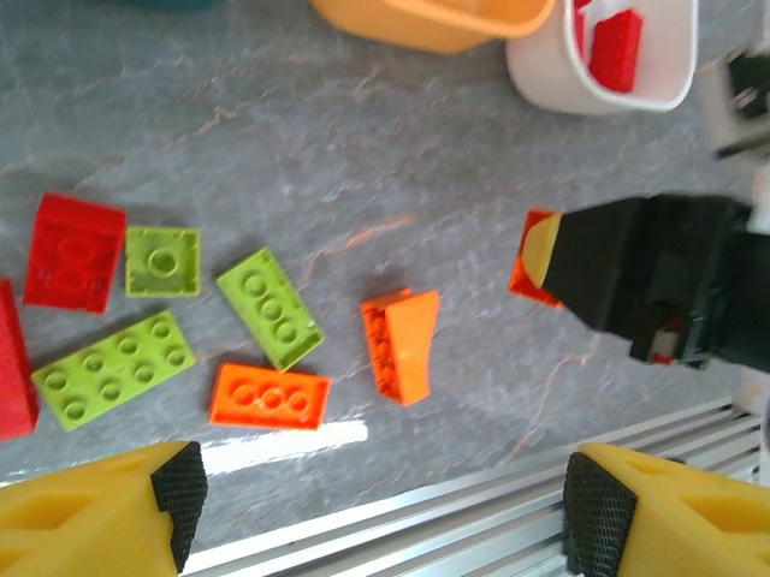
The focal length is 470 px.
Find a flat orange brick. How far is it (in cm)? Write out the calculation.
Location: (270, 398)
Endpoints: (212, 392), (324, 408)
Span in the image = √((324 − 212)² + (408 − 392)²) = 113 px
Real span ≈ 6.6 cm
Distance = focal length × real span / span in the image = 470 × 6.6 / 113 = 27.5 cm
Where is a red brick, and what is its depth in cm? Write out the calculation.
Location: (75, 251)
Endpoints: (68, 309), (83, 200)
Span in the image = √((83 − 68)² + (309 − 200)²) = 110 px
Real span ≈ 5.0 cm
Distance = focal length × real span / span in the image = 470 × 5.0 / 110 = 21.4 cm
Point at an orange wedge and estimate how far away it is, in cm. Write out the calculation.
Location: (404, 346)
Endpoints: (367, 344), (430, 349)
Span in the image = √((430 − 367)² + (349 − 344)²) = 63 px
Real span ≈ 4.1 cm
Distance = focal length × real span / span in the image = 470 × 4.1 / 63 = 30.6 cm
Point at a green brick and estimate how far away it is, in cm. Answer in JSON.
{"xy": [272, 309], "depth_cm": 26.4}
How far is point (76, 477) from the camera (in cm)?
7.2
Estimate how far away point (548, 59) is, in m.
0.317
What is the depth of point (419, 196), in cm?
32.3
